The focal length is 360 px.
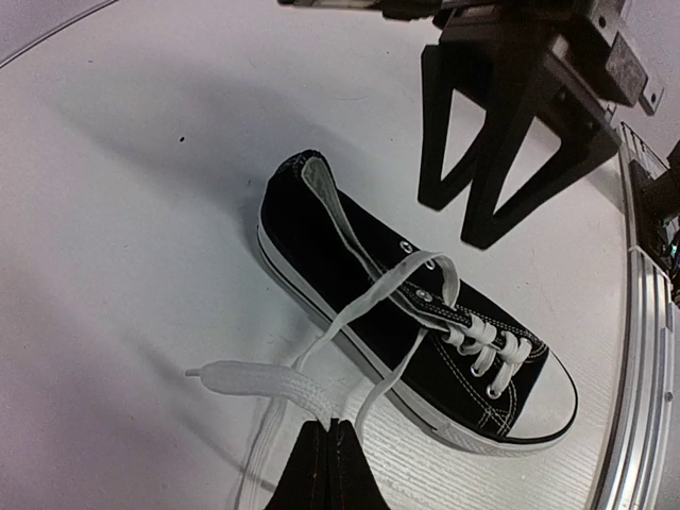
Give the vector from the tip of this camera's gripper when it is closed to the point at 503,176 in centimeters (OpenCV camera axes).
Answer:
(6.4, -7.8, 2.9)

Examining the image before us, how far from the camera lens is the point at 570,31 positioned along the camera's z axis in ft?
0.283

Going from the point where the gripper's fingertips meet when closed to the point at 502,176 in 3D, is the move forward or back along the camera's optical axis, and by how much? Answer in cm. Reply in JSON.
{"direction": "forward", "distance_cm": 2.9}

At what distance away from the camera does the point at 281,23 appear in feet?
1.184

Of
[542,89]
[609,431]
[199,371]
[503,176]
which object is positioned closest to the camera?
[542,89]

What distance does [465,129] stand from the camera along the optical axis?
0.348 meters

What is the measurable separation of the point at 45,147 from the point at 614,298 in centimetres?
55.4

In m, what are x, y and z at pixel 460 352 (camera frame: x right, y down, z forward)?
(0.075, 0.060, 0.195)

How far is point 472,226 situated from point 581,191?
342 mm

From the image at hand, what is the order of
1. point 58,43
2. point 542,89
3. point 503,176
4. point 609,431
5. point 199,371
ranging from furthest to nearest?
point 58,43, point 609,431, point 199,371, point 503,176, point 542,89

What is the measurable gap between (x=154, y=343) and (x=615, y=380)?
0.385 metres

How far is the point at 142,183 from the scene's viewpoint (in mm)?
229

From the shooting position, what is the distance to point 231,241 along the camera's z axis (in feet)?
0.744

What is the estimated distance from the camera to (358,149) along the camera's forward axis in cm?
29.2

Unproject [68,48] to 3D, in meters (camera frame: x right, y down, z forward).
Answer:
(-0.282, -0.215, 0.275)

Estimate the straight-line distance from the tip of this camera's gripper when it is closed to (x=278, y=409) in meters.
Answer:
0.106

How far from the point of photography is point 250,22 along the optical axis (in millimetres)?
351

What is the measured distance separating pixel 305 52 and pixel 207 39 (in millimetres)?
105

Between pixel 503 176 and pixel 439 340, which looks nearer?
pixel 503 176

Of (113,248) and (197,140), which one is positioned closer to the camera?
(113,248)

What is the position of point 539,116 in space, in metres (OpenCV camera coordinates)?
(0.082, -0.052, 0.120)

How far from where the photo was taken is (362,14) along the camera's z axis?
41.9 centimetres

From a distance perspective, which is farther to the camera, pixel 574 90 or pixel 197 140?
pixel 197 140

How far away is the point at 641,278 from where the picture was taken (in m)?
0.316

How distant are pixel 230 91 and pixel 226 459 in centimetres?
28.1

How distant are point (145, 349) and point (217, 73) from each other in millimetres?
247

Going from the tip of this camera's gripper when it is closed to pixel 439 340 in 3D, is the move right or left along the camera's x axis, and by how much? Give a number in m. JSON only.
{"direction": "right", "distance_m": 0.062}
